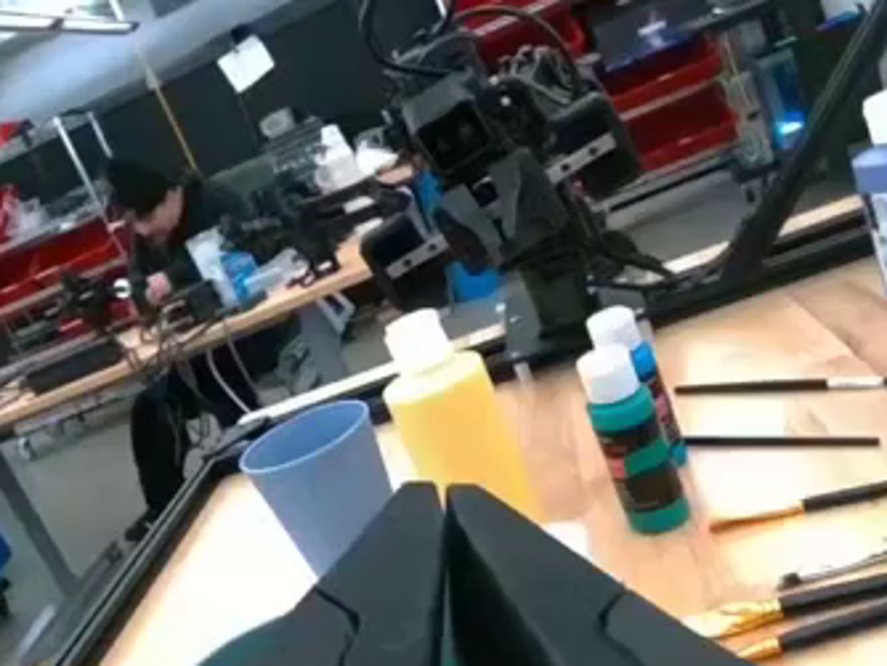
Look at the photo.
1. If a person nudged the blue cup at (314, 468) into line with the gripper, toward which side of the image would they nudge it?
Right.
2. As the image shows it, is the small teal-banded bottle at (620, 401) left or right of the blue cup?
Right.
3. Which horizontal direction in the frame leads the small teal-banded bottle at (620, 401) to the yellow bottle at (444, 401)?
Left.
